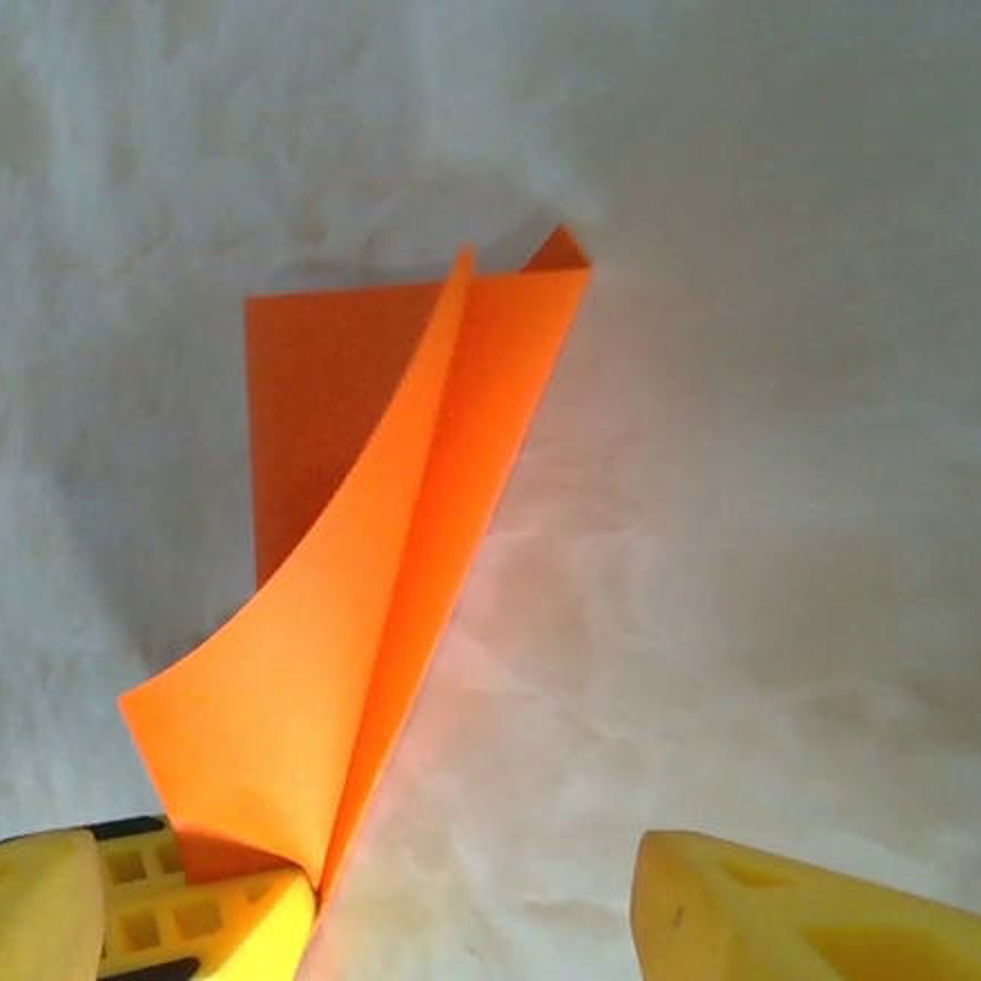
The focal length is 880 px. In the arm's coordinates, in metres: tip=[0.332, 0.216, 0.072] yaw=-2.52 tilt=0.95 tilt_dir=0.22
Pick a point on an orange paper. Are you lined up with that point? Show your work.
Orange paper: at (270, 781)
Where the gripper would land, going straight down: (687, 751)
Error right in the picture ≈ -0.073 m
Error up in the picture ≈ -0.021 m
Picture right, in the arm's axes = (cos(yaw), sin(yaw)) = (cos(-2.52), sin(-2.52)) = (-0.813, -0.582)
Picture up, in the arm's axes = (-sin(yaw), cos(yaw)) = (0.582, -0.813)
Move = error right * picture right + error up * picture up = -0.073 * (-0.813, -0.582) + (-0.021) * (0.582, -0.813) = (0.047, 0.060) m
Target = tip + move = (0.332, 0.216) + (0.047, 0.060) = (0.379, 0.276) m
Length of the move = sqrt(0.047^2 + 0.060^2) = 0.076 m
Lined up (within 0.02 m)? 0.076 >= 0.02, so no
